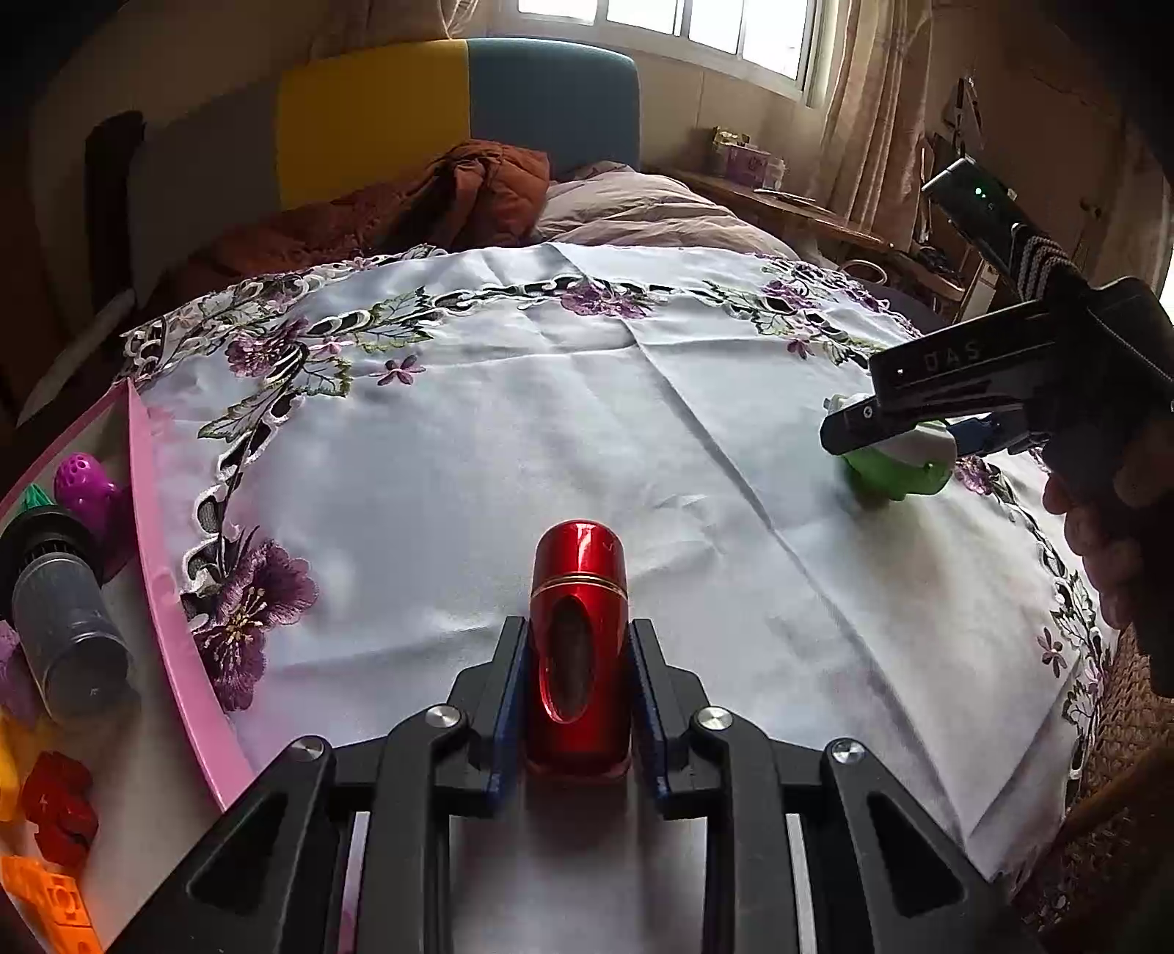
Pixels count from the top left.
How far apart are the brown blanket at (483,194) and the red metallic cylinder at (580,697) in real space, point to point?
Options: 24.6cm | 62.3cm | 99.1cm | 39.1cm
Answer:
62.3cm
How wide should I open the fingers to get around the red metallic cylinder at (580,697) (cm)?
Answer:
2.1cm
In this image, which is closer: the brown blanket at (483,194) or the red metallic cylinder at (580,697)?
Options: the brown blanket | the red metallic cylinder
Answer:
the red metallic cylinder
